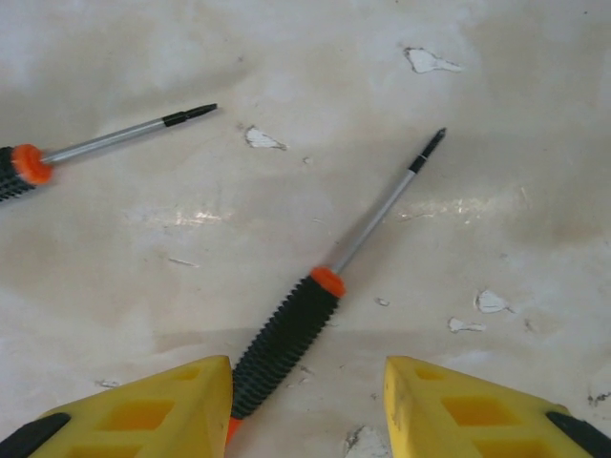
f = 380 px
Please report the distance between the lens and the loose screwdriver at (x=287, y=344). 10.4 cm
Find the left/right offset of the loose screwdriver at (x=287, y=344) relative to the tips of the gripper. left by 0.6 cm
